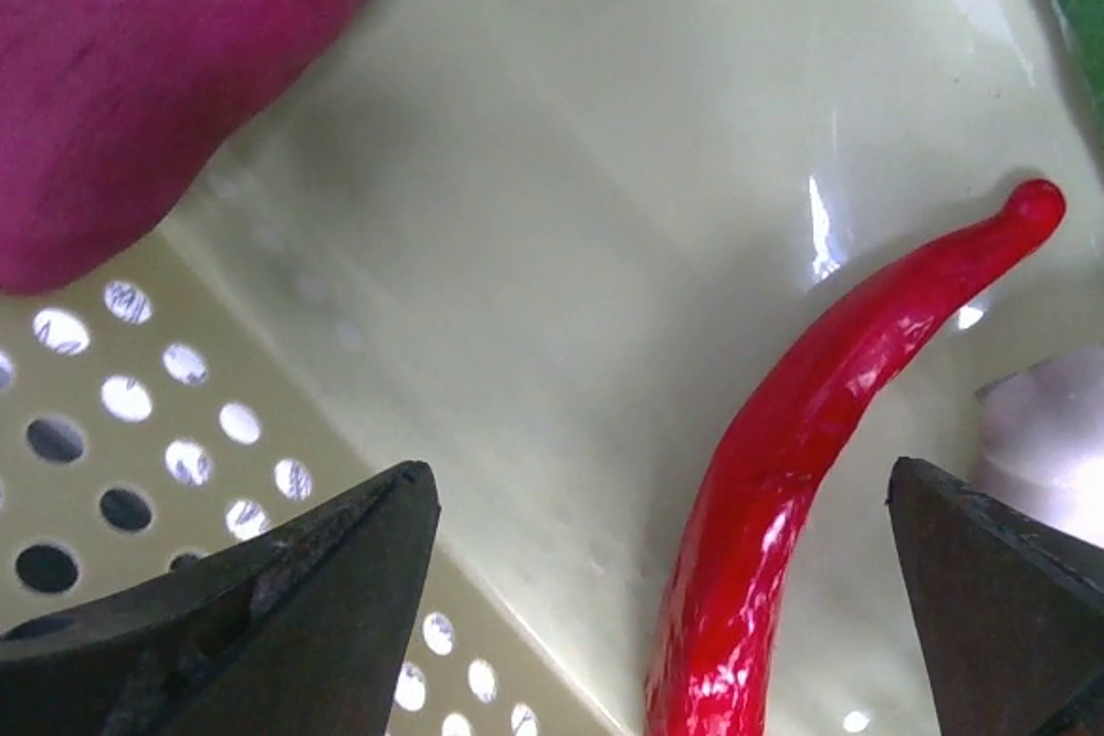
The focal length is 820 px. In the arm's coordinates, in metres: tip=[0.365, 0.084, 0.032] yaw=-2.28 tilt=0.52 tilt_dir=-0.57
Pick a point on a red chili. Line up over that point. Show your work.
Red chili: at (795, 423)
Where the gripper would land: (673, 423)
Gap right in the image ~ 0.024 m
Gap up in the image ~ 0.010 m
Image right, in the arm's axes = (cos(yaw), sin(yaw)) = (cos(-2.28), sin(-2.28)) = (-0.651, -0.759)
Image up, in the arm's axes = (-sin(yaw), cos(yaw)) = (0.759, -0.651)
Move = gap right * image right + gap up * image up = 0.024 * (-0.651, -0.759) + 0.010 * (0.759, -0.651) = (-0.008, -0.025) m
Goal = tip + move = (0.365, 0.084) + (-0.008, -0.025) = (0.357, 0.059) m
Length of the move = sqrt((-0.008)**2 + (-0.025)**2) = 0.026 m
Lined up before the move (within 0.02 m)? 0.026 >= 0.02, so no
